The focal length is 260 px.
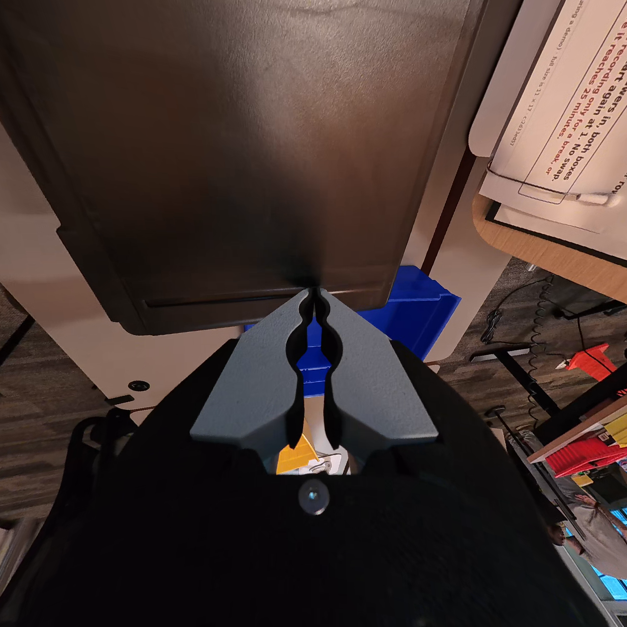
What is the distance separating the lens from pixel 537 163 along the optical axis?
22.1cm

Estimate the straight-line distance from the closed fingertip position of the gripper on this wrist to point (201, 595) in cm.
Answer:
12.8

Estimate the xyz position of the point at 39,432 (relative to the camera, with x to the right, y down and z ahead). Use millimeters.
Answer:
(-1768, 765, 1694)

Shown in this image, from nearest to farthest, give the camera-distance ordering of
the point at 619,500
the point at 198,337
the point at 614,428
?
the point at 198,337 → the point at 614,428 → the point at 619,500

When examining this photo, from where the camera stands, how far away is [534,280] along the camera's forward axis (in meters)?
1.674

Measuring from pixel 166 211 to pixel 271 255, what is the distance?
0.156 feet

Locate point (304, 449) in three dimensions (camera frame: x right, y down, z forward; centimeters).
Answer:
(-2.4, 37.8, 72.9)

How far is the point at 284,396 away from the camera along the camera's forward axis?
0.241 feet

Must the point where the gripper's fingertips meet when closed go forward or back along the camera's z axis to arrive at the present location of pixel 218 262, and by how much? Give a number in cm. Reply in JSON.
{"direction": "back", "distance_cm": 2.4}

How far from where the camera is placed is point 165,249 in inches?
4.65

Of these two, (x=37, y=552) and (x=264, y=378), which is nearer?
(x=264, y=378)

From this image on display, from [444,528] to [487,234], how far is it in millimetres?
318

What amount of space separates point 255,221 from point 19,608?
132.0 centimetres

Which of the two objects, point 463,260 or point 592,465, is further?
point 592,465

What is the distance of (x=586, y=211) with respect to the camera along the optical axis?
8.66 inches

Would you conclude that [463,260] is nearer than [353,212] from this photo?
No

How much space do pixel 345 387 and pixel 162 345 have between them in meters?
0.450

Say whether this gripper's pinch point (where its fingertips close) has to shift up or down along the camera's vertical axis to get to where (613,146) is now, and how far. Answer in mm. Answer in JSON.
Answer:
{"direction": "up", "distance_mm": 109}

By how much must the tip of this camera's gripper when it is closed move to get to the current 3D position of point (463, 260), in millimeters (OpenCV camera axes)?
(259, -76, 301)

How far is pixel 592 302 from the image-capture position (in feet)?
6.439

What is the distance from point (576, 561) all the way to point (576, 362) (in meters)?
3.246

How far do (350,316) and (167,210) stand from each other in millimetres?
86

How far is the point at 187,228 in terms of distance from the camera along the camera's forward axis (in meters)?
0.115

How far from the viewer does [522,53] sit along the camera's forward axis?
271 millimetres

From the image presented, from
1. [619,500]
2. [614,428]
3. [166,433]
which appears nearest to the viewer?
[166,433]

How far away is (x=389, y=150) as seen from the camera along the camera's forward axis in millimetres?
111

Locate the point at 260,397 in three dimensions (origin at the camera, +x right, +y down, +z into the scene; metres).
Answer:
(-0.015, 0.023, 0.073)
